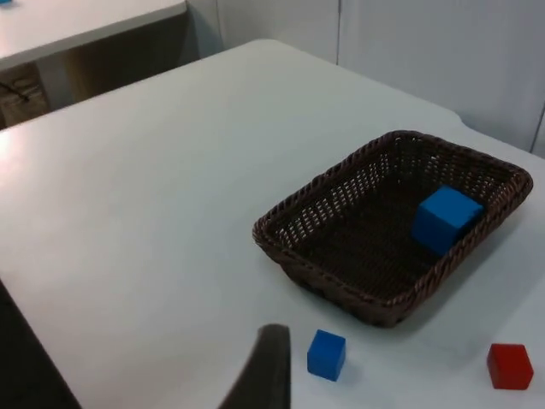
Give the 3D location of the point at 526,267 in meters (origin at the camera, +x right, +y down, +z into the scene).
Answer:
(0.280, 0.070, 0.578)

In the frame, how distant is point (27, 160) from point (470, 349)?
66.3 centimetres

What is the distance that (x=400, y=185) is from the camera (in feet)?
2.269

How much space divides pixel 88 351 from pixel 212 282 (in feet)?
0.469

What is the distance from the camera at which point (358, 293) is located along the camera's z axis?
467 mm

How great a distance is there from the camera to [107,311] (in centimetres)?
54.8

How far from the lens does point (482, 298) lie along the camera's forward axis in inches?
21.47

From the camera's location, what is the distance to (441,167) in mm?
665

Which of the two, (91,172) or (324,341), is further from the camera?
(91,172)

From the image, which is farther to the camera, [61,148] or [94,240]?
[61,148]

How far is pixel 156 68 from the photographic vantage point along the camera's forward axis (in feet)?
4.916

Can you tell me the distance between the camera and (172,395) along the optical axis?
18.36 inches

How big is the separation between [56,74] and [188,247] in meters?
0.860

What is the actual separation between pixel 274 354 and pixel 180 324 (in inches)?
17.87

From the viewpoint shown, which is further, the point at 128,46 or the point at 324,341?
the point at 128,46

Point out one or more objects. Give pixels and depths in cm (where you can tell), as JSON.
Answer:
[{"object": "small blue block", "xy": [326, 355], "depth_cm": 45.9}, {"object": "basket", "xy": [290, 248]}]

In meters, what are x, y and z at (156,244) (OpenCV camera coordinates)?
(-0.140, 0.048, 0.632)

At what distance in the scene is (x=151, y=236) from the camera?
2.111 ft
